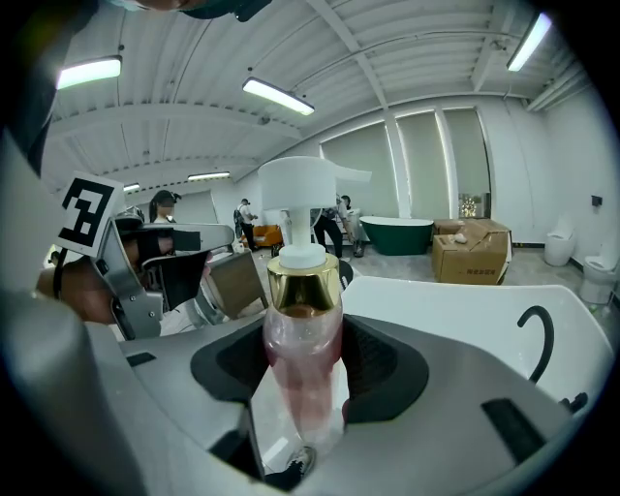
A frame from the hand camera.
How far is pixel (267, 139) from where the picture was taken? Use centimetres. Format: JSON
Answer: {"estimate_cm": 291.7}
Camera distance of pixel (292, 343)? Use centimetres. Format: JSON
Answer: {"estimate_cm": 6.9}
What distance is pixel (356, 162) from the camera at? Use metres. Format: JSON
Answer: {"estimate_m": 2.677}
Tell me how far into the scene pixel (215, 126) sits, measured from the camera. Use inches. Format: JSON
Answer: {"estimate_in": 71.2}
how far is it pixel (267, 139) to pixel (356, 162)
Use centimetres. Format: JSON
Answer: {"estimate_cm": 208.5}
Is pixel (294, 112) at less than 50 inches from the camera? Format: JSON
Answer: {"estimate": false}
